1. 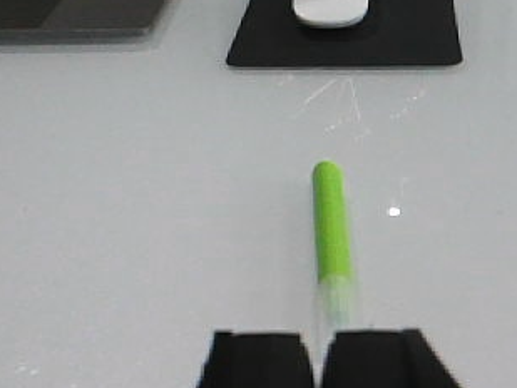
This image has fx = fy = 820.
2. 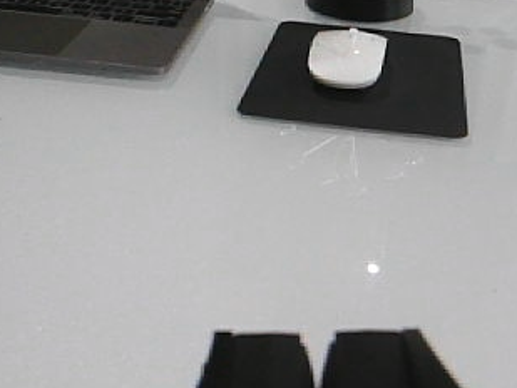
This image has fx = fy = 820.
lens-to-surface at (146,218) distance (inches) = 18
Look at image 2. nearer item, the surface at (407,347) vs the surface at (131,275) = surface at (407,347)
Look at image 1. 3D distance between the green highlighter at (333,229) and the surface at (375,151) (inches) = 4
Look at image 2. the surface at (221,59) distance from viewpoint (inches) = 26
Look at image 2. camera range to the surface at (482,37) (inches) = 29
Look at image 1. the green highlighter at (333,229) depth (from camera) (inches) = 15
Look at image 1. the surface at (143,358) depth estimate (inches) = 14
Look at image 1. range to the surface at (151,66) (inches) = 23
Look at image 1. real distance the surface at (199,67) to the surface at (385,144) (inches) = 6
